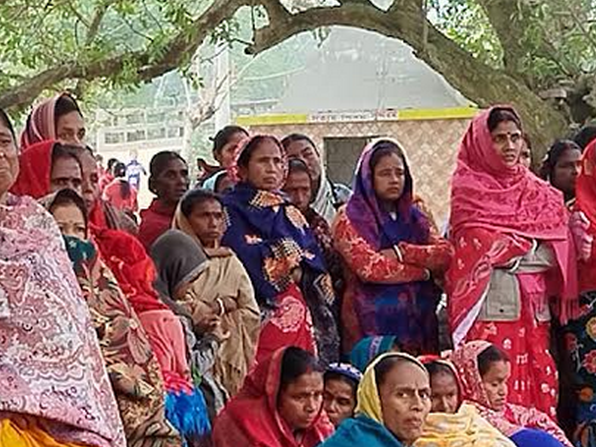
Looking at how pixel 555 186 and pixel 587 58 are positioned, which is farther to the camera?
pixel 587 58

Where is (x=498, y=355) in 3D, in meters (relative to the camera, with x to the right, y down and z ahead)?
(0.84, 0.56, 6.36)

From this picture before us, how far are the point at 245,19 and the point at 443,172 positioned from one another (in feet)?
15.0

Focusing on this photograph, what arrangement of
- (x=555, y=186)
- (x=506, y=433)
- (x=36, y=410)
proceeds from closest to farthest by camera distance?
(x=36, y=410) → (x=506, y=433) → (x=555, y=186)

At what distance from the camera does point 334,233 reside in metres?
7.13

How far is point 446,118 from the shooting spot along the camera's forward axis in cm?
2022

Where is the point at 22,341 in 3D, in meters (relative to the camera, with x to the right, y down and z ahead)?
(-0.81, 0.35, 4.31)

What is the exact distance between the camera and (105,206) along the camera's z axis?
6.18m

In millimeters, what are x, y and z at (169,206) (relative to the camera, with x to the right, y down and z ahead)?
(-656, -88, 7571)

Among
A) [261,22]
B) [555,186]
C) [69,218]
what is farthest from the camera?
[261,22]

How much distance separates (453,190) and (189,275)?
1794 mm

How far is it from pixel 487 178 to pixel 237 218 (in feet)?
4.23

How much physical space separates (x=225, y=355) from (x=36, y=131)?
1226 mm

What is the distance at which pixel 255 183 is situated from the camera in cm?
683

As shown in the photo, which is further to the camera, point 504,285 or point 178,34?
point 178,34

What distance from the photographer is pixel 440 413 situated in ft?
19.0

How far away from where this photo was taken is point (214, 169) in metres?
9.12

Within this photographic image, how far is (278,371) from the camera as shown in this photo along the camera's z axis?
5.54 metres

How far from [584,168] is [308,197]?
141 cm

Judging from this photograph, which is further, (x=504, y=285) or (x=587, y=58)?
(x=587, y=58)

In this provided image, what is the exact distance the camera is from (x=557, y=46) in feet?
36.4

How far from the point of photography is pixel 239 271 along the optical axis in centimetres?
628

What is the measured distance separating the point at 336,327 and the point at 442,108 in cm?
1284
